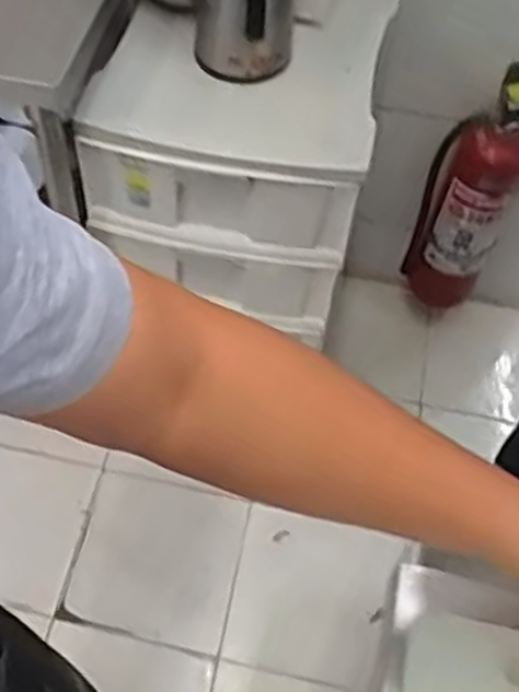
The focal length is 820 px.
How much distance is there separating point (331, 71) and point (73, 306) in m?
1.061

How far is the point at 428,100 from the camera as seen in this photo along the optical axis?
153.0 cm

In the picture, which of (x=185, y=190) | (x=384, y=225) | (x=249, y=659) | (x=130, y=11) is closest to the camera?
(x=185, y=190)

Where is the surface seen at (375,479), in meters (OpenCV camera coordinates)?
(0.065, 0.076, 0.465)

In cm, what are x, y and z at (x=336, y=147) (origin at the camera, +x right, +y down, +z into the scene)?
(10.1, -26.1, 107.8)

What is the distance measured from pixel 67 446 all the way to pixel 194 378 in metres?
1.245

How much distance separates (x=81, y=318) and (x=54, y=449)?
1.320 meters

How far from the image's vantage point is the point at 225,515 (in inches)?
61.53

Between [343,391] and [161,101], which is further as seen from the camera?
[161,101]

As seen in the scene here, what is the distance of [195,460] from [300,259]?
2.666 feet

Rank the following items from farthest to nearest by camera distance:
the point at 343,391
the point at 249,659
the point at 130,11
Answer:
the point at 249,659, the point at 130,11, the point at 343,391

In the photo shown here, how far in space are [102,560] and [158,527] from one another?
4.80 inches

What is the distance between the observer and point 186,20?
4.046 feet

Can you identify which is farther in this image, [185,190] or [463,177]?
[463,177]

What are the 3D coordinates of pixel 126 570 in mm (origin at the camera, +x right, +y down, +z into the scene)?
(-247, 417, 1500)

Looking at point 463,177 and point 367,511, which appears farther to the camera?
point 463,177

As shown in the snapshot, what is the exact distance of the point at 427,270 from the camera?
1712 millimetres

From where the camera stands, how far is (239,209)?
112.4cm

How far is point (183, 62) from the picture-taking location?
1247mm

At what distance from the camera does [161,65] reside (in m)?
1.272

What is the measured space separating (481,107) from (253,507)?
2.773 ft

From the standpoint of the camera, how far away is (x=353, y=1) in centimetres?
126.5

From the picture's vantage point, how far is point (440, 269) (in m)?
1.682
